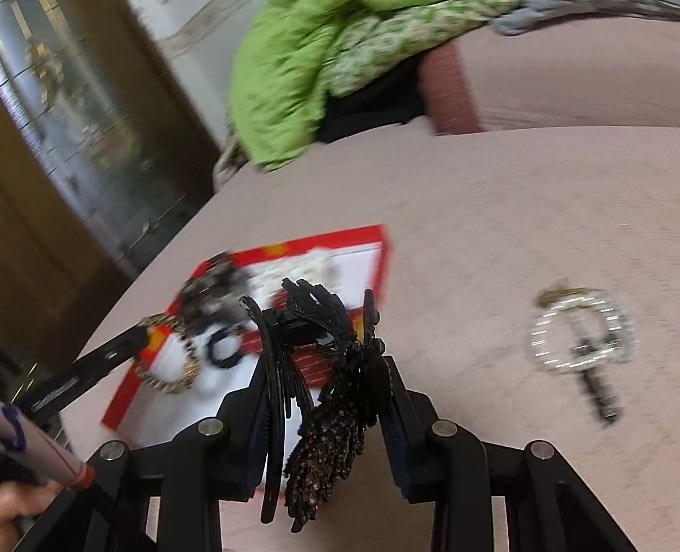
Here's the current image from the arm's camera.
### The spot at [102, 341] is less than 22 cm from camera, true? (yes/no)
no

### Find a black butterfly hair clip and give the pixel. It may not be in the frame, in which case answer NOT_FOUND.
[341, 381]

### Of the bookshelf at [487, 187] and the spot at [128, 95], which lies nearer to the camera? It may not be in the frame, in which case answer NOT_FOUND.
NOT_FOUND

